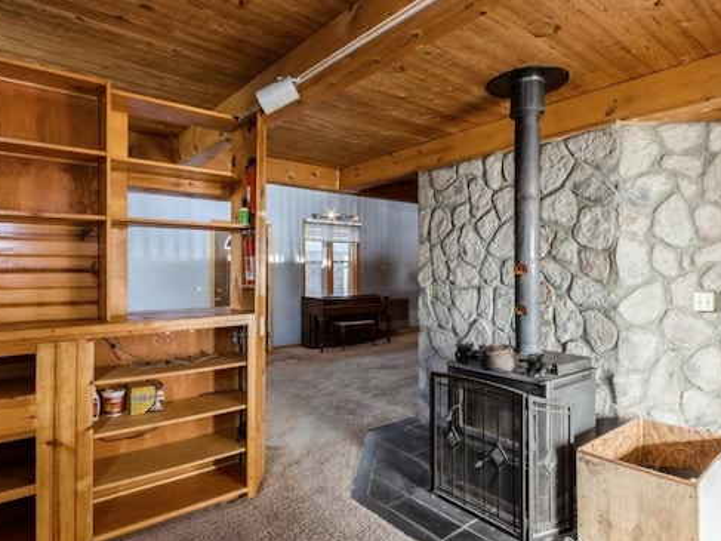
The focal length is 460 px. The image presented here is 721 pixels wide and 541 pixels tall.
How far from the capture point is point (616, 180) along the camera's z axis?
2.73 m

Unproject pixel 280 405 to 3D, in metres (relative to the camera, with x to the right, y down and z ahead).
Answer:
(-0.75, 1.26, 4.27)

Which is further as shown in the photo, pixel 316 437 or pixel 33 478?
pixel 316 437

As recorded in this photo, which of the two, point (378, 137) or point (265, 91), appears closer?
point (265, 91)

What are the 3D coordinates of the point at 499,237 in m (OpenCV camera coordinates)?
(1.00, -0.23, 3.33)

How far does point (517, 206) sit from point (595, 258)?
2.39 ft

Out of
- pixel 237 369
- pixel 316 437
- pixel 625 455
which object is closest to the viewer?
pixel 625 455

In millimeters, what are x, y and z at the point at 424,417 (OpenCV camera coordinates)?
(523, 1210, 3792)

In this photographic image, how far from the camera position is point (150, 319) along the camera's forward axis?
225 centimetres

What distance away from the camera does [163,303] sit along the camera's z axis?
6.28 m

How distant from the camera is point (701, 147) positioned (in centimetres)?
261

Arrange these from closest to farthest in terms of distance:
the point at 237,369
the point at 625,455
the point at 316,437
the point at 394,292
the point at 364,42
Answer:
the point at 364,42, the point at 625,455, the point at 237,369, the point at 316,437, the point at 394,292

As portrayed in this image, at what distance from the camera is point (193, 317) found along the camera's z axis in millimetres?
2326

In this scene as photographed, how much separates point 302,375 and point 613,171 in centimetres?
395

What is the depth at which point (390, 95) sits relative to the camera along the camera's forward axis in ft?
9.24

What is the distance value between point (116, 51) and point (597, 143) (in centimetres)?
269

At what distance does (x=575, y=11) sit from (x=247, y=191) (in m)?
1.79

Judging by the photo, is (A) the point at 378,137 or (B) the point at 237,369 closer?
(B) the point at 237,369

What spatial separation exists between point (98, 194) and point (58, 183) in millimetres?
181

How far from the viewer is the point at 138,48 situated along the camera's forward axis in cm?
226

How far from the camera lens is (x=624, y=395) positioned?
2692 millimetres

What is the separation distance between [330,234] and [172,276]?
286 cm

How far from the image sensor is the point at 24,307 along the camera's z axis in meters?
2.22
